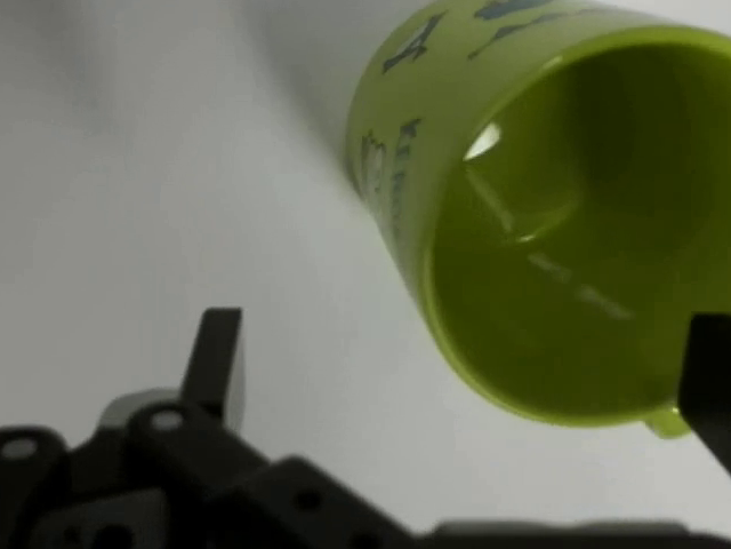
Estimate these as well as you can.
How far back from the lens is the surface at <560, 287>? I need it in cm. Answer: About 23.1cm
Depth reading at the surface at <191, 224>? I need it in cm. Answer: About 24.7cm
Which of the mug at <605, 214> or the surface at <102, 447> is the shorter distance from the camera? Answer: The surface at <102, 447>
